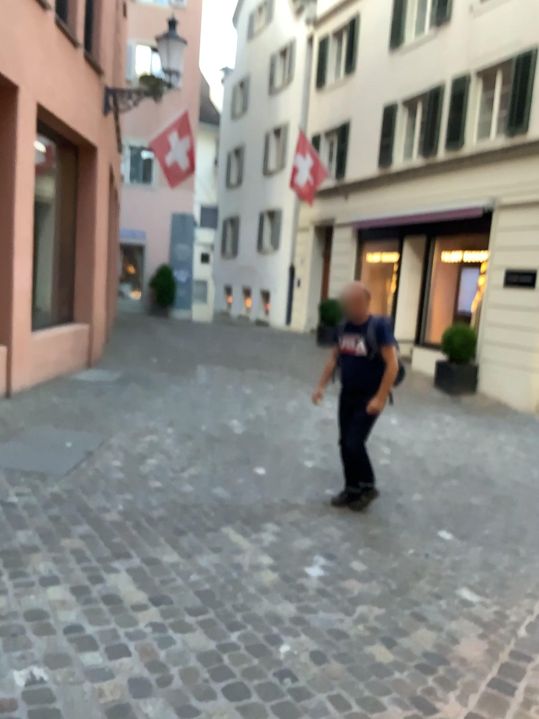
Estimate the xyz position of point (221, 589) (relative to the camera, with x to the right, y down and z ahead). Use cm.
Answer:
(-22, 112, 285)

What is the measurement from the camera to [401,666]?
2.45 meters

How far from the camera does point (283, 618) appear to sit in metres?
2.69

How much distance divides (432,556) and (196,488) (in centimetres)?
162

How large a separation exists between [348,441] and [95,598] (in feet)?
7.29

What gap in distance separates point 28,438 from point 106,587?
222cm

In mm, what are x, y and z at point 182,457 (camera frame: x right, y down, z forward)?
(-686, 847, 4852)

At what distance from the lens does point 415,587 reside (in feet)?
10.8

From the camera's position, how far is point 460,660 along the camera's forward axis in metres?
2.58

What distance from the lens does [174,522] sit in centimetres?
361

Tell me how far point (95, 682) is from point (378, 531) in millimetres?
2409

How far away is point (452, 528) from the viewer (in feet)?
14.7

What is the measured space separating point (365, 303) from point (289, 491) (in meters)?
1.46

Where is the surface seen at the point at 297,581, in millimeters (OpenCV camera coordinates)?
(148, 1163, 3080)

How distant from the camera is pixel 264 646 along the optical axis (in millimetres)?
2434

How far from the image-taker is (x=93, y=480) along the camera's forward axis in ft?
13.3

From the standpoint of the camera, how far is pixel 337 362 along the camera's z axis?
4348mm
